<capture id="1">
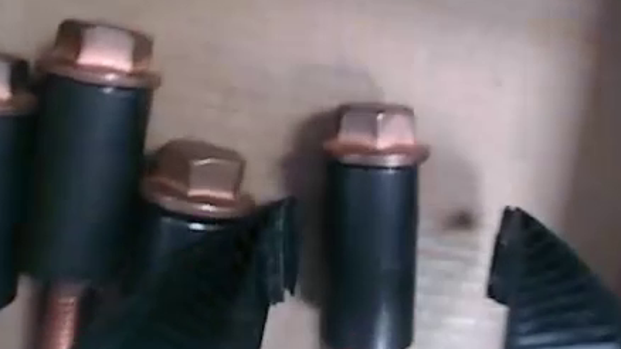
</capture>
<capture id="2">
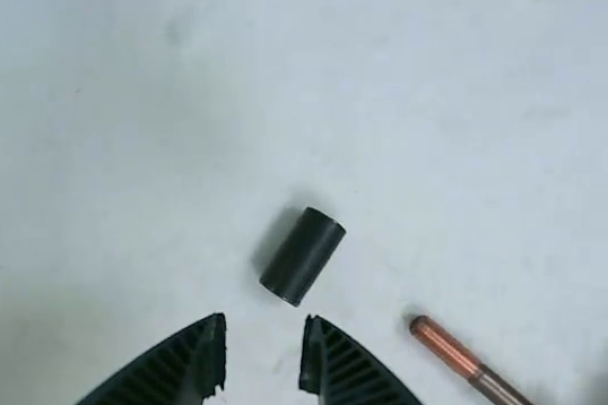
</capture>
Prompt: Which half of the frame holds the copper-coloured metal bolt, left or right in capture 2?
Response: right

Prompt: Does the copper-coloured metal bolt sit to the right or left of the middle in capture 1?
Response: left

